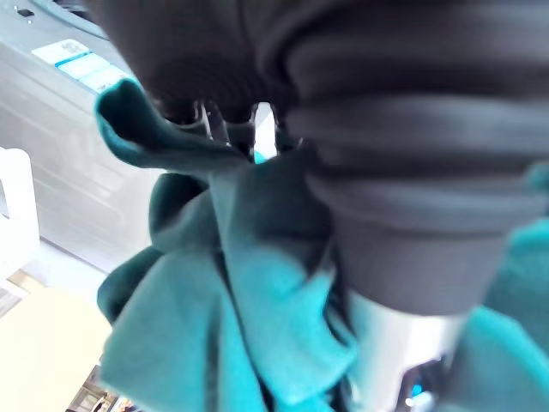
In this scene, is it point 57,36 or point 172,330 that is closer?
point 172,330

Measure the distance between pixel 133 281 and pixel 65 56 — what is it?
0.340 meters

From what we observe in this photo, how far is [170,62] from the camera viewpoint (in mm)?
63

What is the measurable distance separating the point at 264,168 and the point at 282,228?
20 millimetres

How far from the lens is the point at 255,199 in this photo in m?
0.072

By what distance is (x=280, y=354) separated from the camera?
61 millimetres

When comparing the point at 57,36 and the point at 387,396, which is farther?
the point at 57,36

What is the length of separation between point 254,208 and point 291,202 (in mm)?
10

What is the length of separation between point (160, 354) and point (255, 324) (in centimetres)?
3.0

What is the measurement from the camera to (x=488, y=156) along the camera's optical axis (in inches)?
1.84

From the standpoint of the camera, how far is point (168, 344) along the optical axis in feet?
0.233

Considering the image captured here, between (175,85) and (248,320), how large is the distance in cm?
6.5

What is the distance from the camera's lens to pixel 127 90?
84 mm

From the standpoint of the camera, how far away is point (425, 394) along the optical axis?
72 millimetres

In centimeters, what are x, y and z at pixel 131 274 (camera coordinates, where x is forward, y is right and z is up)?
(8.8, -5.1, -2.0)

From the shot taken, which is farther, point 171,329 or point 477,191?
point 171,329

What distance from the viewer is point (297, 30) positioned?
1.83 inches

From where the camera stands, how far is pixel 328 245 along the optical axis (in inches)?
2.53

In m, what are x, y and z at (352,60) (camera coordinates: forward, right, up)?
(0.045, 0.012, 0.027)

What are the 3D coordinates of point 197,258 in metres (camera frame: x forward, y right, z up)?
(0.077, -0.025, -0.013)

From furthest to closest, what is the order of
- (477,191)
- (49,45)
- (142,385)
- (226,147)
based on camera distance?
(49,45)
(226,147)
(142,385)
(477,191)

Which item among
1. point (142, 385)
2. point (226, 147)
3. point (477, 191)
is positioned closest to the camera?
point (477, 191)

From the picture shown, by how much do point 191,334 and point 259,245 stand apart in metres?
0.032
